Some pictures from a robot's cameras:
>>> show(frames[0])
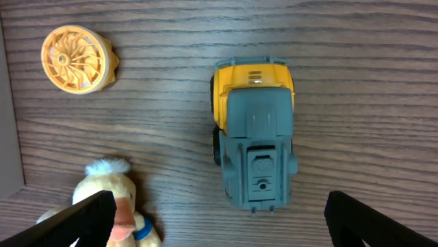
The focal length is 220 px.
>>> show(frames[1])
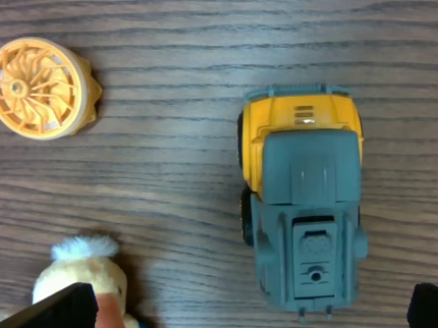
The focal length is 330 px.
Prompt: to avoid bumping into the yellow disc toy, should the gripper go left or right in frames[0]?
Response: right

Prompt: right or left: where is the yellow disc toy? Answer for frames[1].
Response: left

